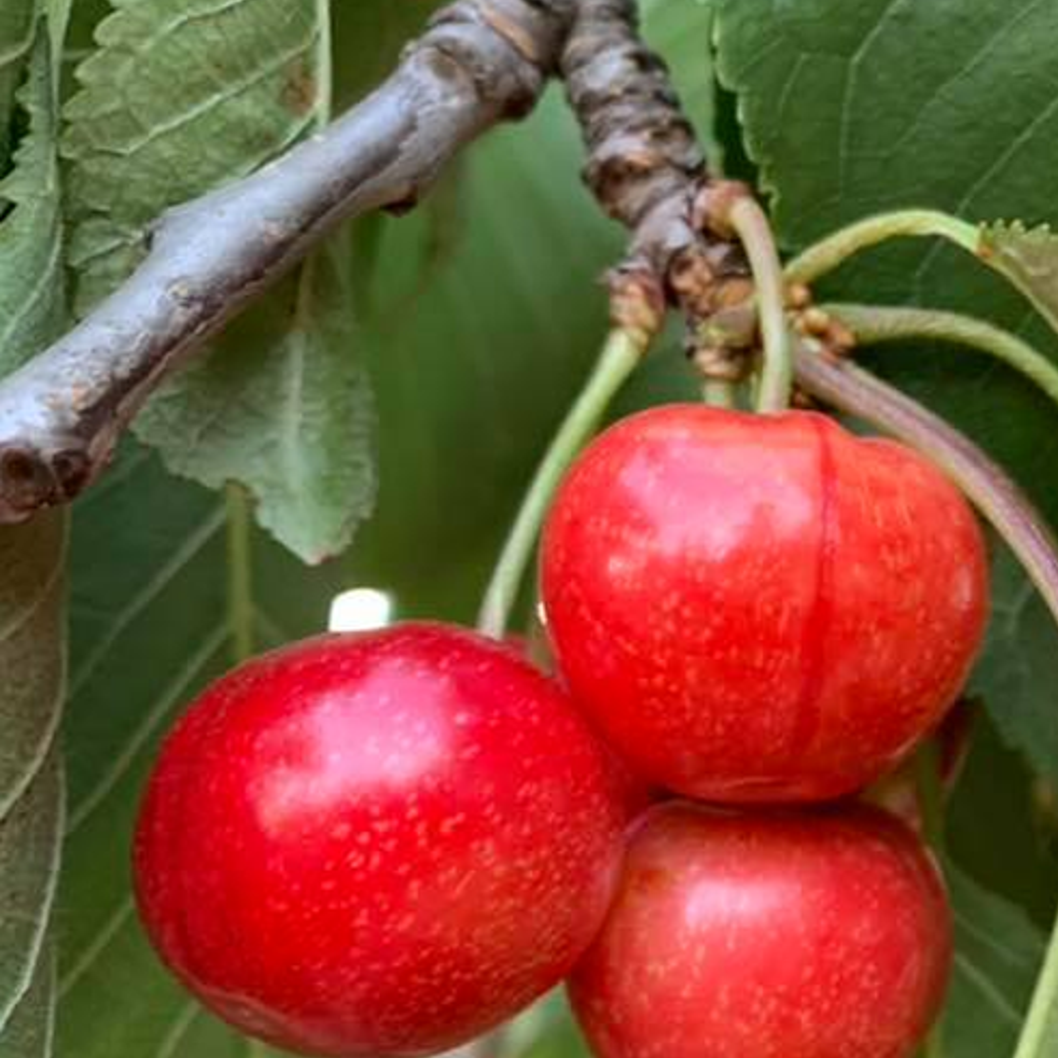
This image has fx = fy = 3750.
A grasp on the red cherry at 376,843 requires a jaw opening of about 2 cm.
